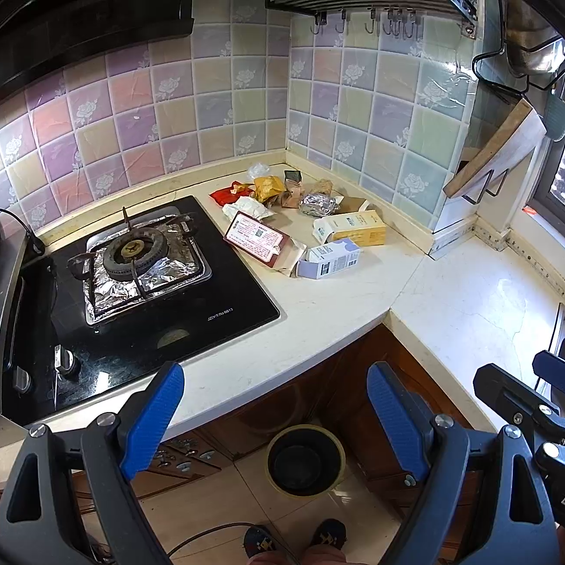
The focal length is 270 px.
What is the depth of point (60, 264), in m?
0.442
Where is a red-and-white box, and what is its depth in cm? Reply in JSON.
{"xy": [256, 237], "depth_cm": 43.1}
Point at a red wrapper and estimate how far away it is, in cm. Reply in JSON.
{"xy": [227, 194], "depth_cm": 58.2}
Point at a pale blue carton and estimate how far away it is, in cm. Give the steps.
Position in the image: (330, 259)
Opposite edges: (323, 245), (331, 274)
Size in pixels = sqrt((331 - 323)^2 + (274 - 245)^2) = 30 px
Physical size ≈ 4.8 cm
Depth = focal length * physical size / size in pixels = 270 * 4.8 / 30 = 43.2 cm
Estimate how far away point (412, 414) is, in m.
0.075
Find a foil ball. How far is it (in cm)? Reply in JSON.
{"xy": [317, 204], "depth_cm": 49.7}
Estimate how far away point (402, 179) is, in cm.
46.1
